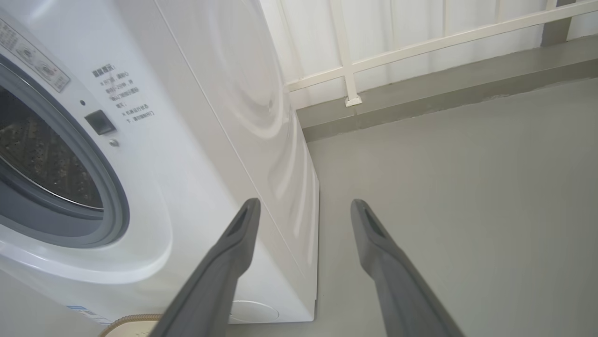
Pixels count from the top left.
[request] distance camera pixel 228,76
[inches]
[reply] approximately 11.1 inches
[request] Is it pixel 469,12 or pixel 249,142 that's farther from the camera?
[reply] pixel 469,12
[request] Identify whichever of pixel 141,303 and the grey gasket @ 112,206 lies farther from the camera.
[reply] pixel 141,303
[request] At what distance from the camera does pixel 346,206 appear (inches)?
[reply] approximately 26.7 inches
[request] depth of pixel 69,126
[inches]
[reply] approximately 9.0 inches
